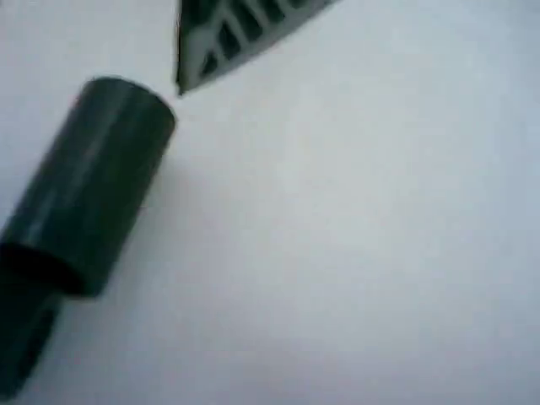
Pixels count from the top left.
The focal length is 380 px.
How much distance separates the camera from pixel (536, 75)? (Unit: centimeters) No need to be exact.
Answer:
12
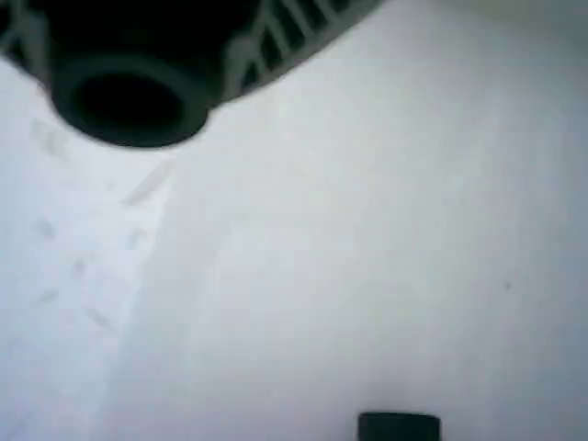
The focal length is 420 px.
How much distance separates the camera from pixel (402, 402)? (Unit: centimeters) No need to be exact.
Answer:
16
